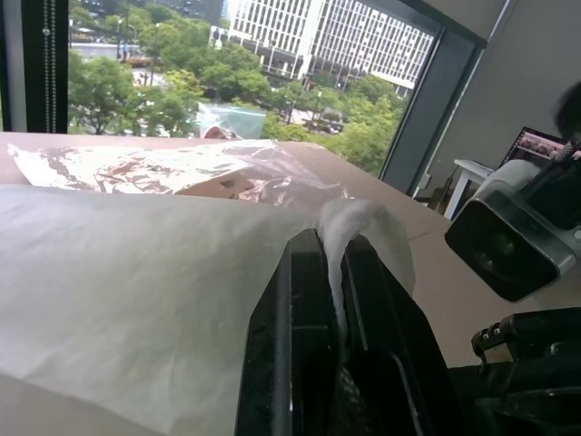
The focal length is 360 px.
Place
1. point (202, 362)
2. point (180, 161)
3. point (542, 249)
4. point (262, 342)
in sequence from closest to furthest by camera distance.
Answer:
point (262, 342), point (202, 362), point (542, 249), point (180, 161)

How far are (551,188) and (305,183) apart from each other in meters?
0.409

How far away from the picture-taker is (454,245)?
15.2 centimetres

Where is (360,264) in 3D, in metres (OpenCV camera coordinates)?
(0.014, 0.009, 0.072)

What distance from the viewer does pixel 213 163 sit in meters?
0.488

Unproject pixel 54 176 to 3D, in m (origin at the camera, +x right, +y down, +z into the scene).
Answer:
(-0.246, -0.046, 0.370)

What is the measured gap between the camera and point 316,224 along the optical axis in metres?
0.091

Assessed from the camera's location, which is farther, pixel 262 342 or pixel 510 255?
pixel 510 255

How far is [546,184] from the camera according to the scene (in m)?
0.131

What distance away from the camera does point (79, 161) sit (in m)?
0.406

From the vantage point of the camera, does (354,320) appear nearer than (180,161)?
Yes

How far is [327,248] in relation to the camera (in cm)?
7.9

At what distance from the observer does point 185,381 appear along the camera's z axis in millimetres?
83

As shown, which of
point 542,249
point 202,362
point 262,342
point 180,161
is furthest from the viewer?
point 180,161

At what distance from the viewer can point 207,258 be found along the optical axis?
10.0 cm

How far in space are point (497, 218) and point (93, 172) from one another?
39.5 cm

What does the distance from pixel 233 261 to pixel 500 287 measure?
104 millimetres

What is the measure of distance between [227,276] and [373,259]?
41mm

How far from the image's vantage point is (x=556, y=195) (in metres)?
0.130

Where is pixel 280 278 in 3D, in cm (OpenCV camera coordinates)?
(-0.2, 1.1, 7.1)

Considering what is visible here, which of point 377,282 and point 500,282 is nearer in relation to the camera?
point 377,282

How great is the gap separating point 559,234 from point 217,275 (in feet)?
0.396

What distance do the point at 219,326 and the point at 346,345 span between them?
0.123 feet
